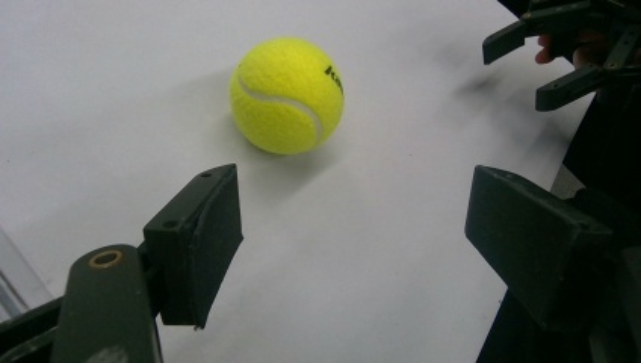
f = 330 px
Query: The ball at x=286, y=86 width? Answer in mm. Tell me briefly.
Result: Best guess: 60 mm.
